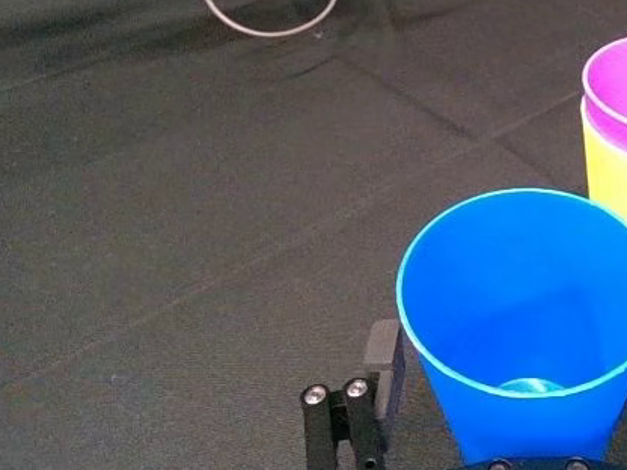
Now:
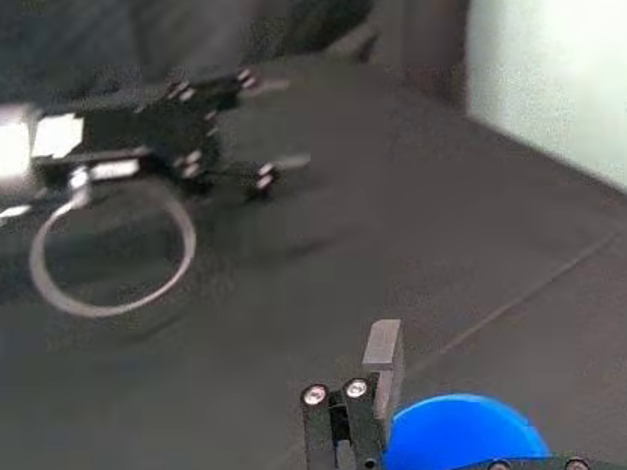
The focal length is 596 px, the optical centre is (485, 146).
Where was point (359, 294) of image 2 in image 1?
[501, 42]
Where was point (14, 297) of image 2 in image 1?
[175, 51]
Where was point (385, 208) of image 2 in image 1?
out of view
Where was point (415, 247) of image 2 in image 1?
[550, 8]
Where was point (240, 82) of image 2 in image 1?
out of view
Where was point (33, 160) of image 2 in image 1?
out of view
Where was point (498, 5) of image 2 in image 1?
out of view
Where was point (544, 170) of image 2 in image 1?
out of view
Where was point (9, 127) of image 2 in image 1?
out of view
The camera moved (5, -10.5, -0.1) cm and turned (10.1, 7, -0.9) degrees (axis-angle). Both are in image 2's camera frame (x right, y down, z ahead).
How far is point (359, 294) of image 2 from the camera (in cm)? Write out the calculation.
In image 1: (501, 42)
Lens distortion: small
Corrected for the turn = (501, 42) rotated by (-10.1, -7, 0.9) degrees = (429, 148)
Disparity in y = 148 - 294 = -146 px
Pixels from centre = 148 - 146 = 2 px
Depth = (focal length × move down - pixels from centre × move ahead) / disparity = (596 × (-10.5) - 2 × (-0.1)) / (-146) = (-6258 - (-0.2)) / (-146) = -6257.8 / (-146) = 42.9 cm
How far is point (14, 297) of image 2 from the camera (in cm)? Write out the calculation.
In image 1: (175, 51)
Lens distortion: too large to triangulate
Depth ≈ 41.1 cm
